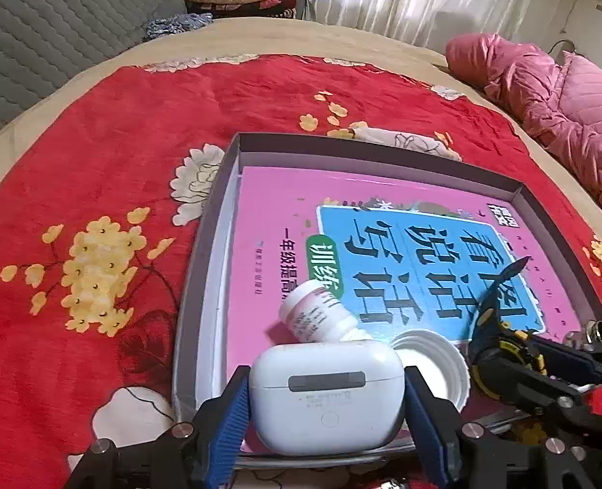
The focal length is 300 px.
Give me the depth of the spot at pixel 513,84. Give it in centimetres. About 61.3 centimetres from the camera.
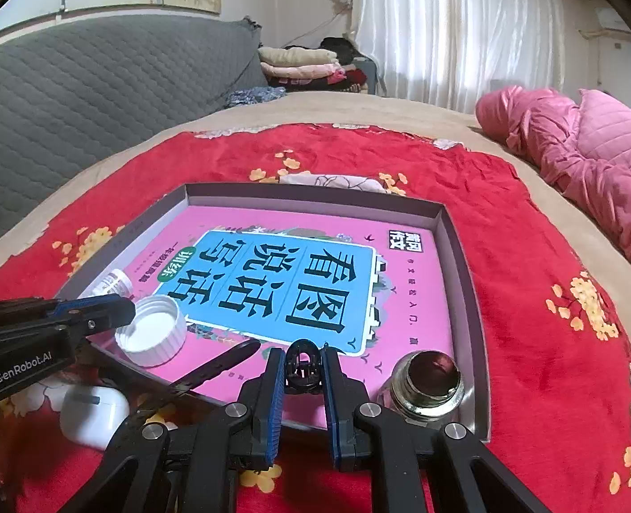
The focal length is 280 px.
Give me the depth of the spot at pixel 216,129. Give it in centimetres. About 68.0 centimetres from the camera.
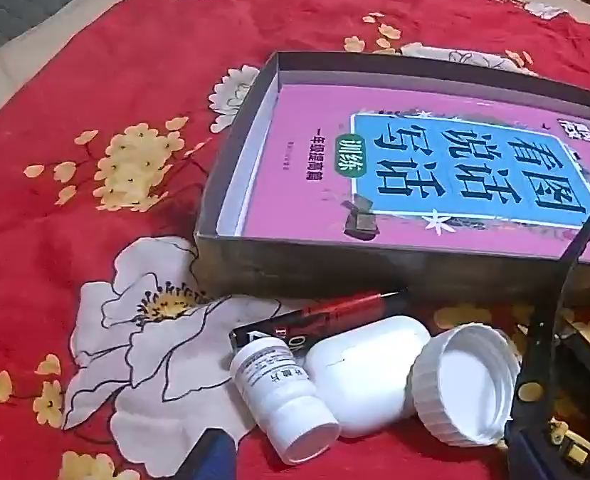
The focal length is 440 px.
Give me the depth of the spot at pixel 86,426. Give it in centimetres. About 15.1 centimetres from the camera.
